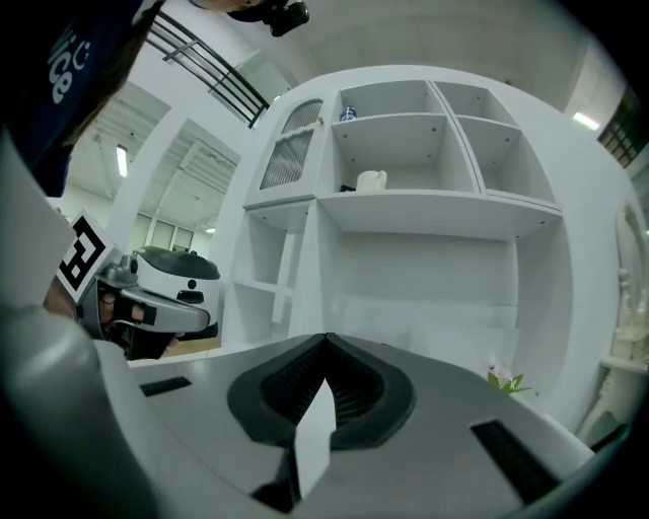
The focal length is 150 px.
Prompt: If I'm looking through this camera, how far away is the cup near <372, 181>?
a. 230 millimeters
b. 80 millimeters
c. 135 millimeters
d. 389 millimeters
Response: d

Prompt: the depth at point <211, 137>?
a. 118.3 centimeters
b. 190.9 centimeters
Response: a

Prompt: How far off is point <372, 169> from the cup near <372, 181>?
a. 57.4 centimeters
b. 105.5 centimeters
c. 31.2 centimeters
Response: c

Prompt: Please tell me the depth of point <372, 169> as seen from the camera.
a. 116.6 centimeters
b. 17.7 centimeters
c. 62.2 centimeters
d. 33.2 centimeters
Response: c

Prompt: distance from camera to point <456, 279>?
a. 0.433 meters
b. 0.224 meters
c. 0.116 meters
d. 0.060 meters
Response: a

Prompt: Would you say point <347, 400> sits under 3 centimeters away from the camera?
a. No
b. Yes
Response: a

